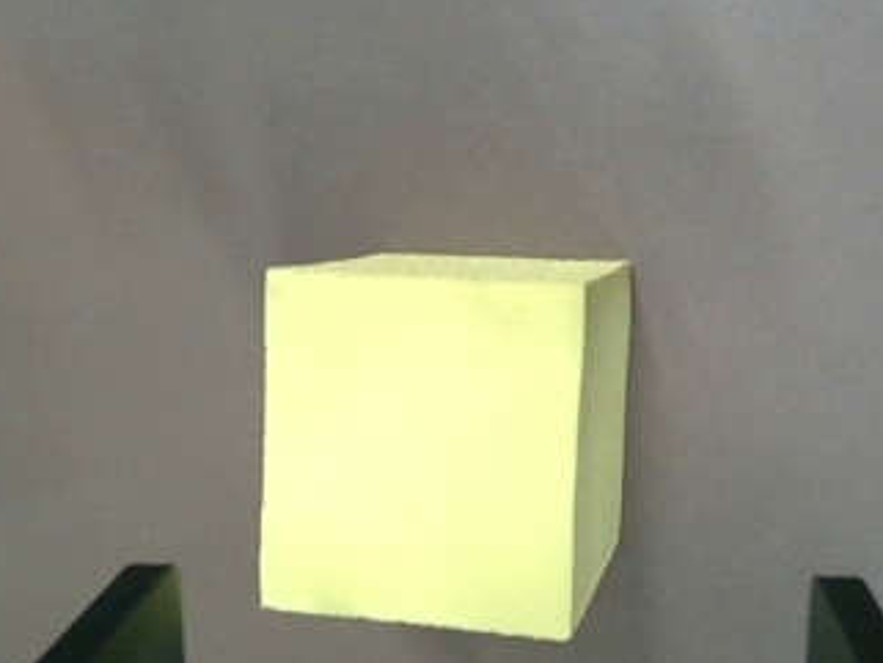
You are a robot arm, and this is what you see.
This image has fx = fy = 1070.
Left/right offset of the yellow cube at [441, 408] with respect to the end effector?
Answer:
12mm left
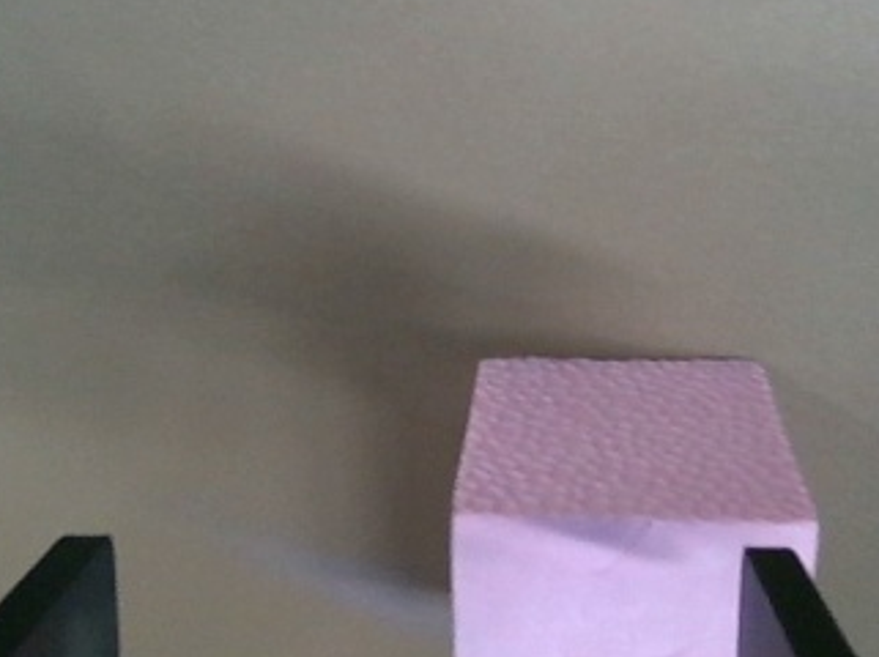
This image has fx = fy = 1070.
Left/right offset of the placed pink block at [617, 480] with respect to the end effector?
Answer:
31mm right
